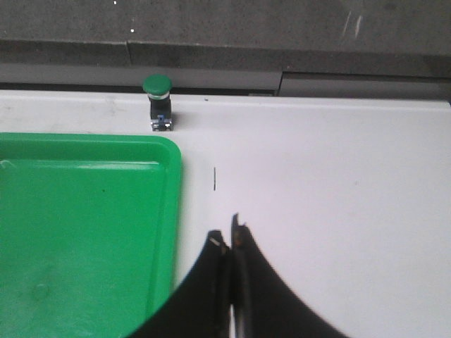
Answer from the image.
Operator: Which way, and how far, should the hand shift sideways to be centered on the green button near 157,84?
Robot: Left by 9.1 cm
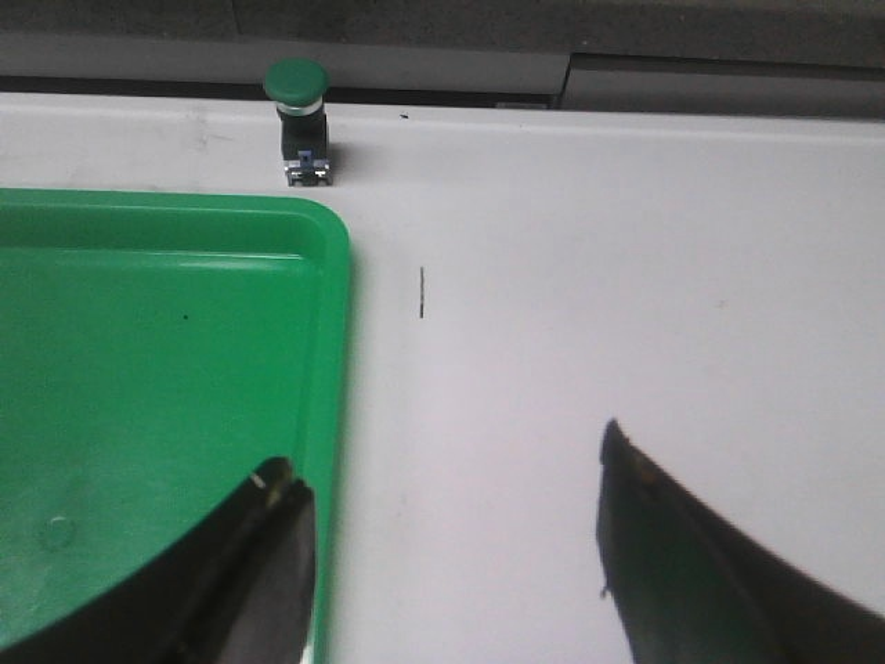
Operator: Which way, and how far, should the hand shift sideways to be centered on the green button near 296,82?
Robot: Left by 8.9 cm
